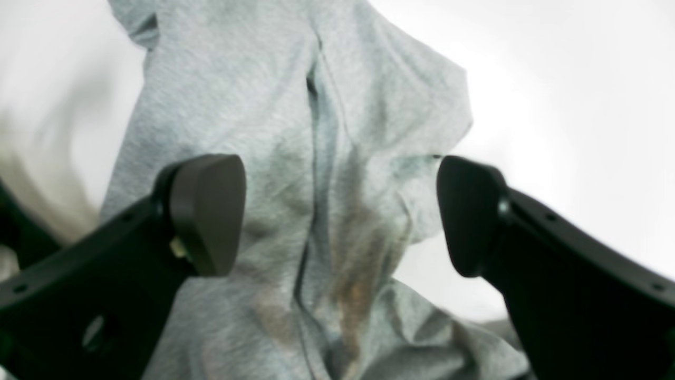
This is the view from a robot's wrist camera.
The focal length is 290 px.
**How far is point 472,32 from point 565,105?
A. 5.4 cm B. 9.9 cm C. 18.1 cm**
B

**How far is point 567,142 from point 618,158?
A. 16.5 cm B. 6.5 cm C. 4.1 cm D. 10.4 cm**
C

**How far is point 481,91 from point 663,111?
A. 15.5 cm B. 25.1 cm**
A

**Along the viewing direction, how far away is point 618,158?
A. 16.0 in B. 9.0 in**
B

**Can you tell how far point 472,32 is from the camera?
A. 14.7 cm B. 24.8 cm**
B

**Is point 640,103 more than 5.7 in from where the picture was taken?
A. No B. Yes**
B

